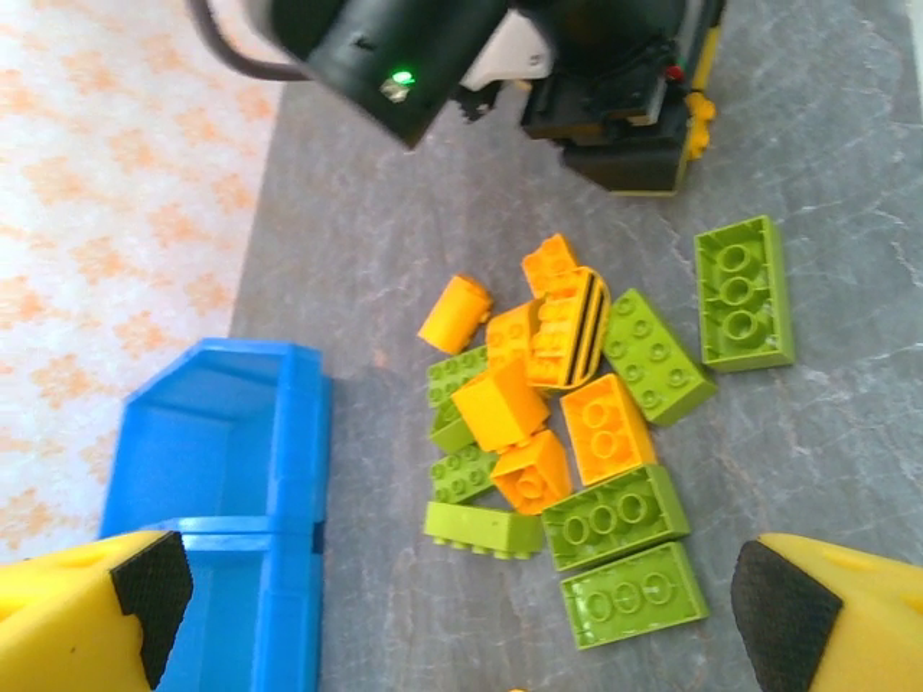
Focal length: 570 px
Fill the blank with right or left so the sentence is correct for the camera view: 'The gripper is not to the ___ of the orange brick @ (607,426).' Right.
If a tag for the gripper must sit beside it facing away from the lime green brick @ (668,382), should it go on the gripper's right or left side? Left.
